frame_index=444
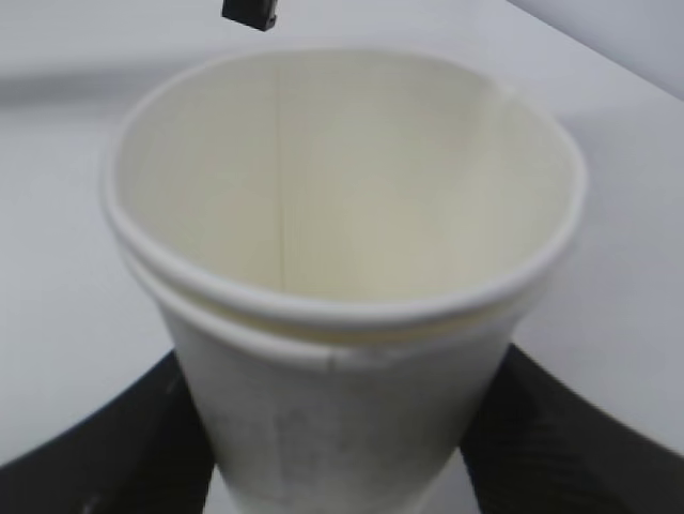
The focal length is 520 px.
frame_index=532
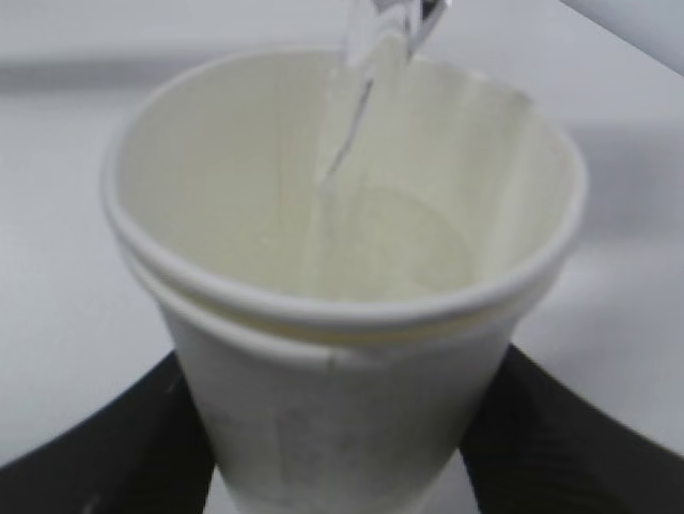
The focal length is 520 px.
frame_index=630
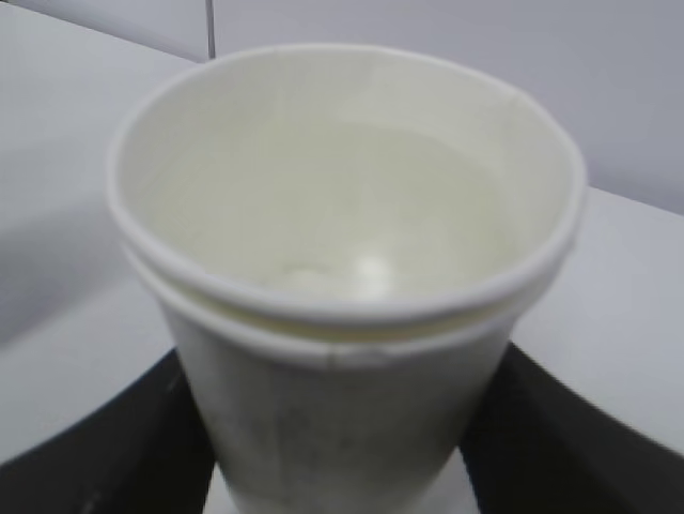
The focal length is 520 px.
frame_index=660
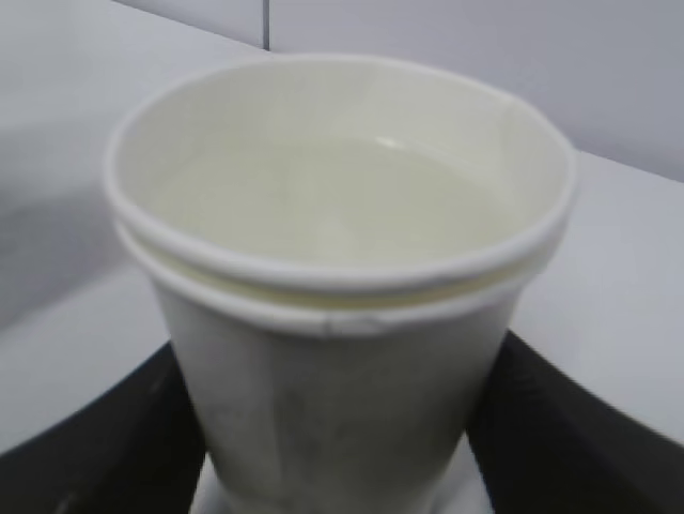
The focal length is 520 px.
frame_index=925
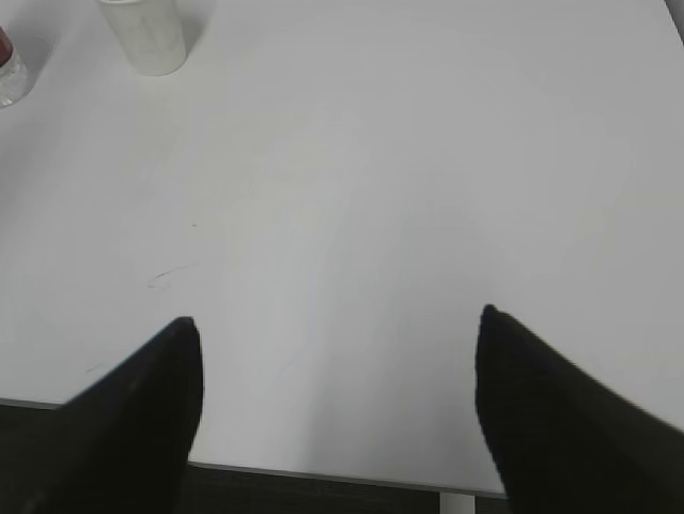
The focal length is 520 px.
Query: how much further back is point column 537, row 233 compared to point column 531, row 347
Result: 0.301 meters.
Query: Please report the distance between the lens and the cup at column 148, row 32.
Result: 0.447 meters.
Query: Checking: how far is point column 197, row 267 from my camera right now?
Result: 0.386 meters.
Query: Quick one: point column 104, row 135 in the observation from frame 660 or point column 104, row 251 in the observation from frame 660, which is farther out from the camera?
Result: Point column 104, row 135 in the observation from frame 660.
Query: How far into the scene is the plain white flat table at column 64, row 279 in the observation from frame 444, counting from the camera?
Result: 0.250 meters.
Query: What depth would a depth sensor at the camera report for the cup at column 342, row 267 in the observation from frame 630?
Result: 0.128 meters.
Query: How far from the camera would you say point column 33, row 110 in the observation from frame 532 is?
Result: 0.372 meters.
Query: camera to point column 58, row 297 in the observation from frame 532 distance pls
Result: 0.236 meters.
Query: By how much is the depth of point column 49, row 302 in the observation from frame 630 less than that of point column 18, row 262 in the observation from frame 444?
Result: 0.055 meters.
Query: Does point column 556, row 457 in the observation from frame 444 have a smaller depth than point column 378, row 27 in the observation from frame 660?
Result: Yes.
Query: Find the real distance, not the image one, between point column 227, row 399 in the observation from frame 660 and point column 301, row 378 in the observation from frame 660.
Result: 0.016 meters.
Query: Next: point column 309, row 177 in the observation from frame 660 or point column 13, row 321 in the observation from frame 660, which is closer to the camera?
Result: Point column 309, row 177 in the observation from frame 660.
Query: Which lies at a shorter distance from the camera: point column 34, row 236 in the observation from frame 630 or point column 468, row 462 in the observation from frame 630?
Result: Point column 468, row 462 in the observation from frame 630.
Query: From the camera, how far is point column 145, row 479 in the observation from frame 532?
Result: 0.068 meters.
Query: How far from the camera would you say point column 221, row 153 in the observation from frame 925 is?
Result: 0.448 meters.
